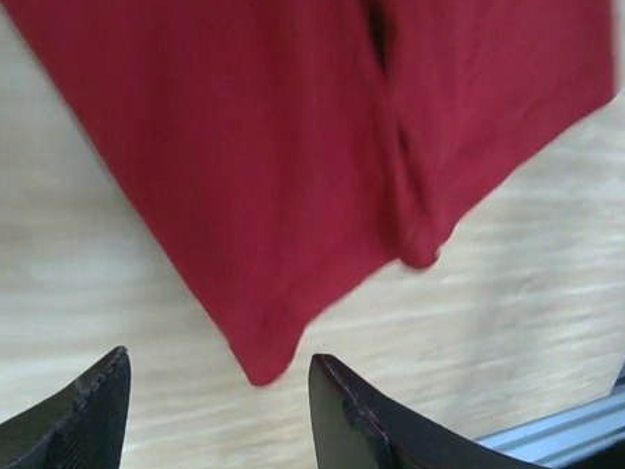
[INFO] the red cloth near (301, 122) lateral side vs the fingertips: right
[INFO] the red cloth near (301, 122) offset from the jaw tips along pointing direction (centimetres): 9.7
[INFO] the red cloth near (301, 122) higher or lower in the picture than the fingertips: higher
